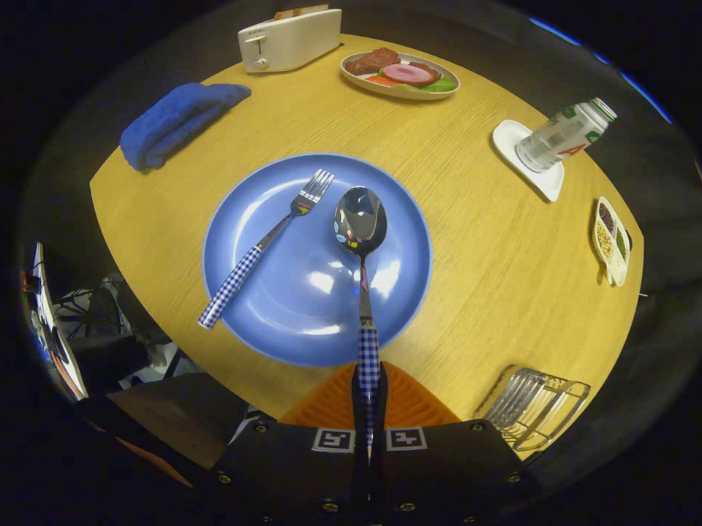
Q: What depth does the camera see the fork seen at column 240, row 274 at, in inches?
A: About 7.5in.
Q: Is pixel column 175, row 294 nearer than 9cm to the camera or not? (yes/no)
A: No.
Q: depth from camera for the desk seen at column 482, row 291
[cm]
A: About 22.9cm.
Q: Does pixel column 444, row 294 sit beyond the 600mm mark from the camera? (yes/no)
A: No.
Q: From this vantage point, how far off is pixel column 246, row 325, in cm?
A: About 20.2cm.
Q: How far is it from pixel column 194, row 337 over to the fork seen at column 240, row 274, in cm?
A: About 12.0cm.
